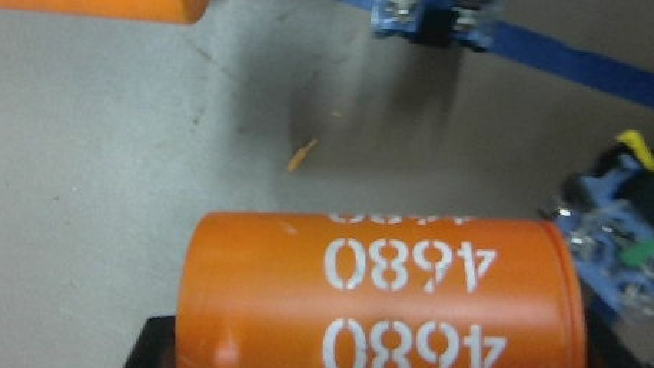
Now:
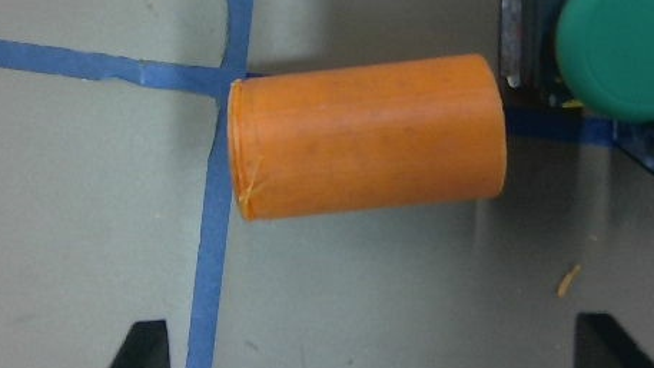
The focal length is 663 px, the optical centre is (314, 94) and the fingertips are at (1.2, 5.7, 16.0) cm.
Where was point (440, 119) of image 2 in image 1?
out of view
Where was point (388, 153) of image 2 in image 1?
out of view
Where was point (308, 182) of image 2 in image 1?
out of view
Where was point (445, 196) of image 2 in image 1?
[119, 9]
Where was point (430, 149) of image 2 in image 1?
out of view
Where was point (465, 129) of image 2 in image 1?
out of view
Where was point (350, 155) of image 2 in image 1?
out of view
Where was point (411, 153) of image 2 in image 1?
out of view
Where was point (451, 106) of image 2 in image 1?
out of view
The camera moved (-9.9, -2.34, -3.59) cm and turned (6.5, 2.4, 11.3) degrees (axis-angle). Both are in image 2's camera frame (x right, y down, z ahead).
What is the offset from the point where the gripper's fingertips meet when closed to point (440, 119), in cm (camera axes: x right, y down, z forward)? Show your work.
In image 1: out of view, so can't triangulate
Estimated depth: about 19.3 cm
Right of the camera = (x - centre x) * depth / focal length = (440 - 314) * 19.3 / 663 = 3.7 cm
Down from the camera = (y - centre y) * depth / focal length = (119 - 94) * 19.3 / 663 = 0.7 cm
From the fingertips = (right, down, depth) - fingertips = (3.7, 0.7, 19.3) - (1.2, 5.7, 16.0) = (2.5, -5.0, 3.3) cm
Is that point where the fingertips would close? no
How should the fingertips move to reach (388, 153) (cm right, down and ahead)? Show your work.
In image 1: out of view, so can't triangulate
Estimated depth: about 19.4 cm
Right of the camera = (x - centre x) * depth / focal length = (388 - 314) * 19.4 / 663 = 2.2 cm
Down from the camera = (y - centre y) * depth / focal length = (153 - 94) * 19.4 / 663 = 1.7 cm
From the fingertips = (right, down, depth) - fingertips = (2.2, 1.7, 19.4) - (1.2, 5.7, 16.0) = (1.0, -4.0, 3.4) cm
Is that point where the fingertips would close? no
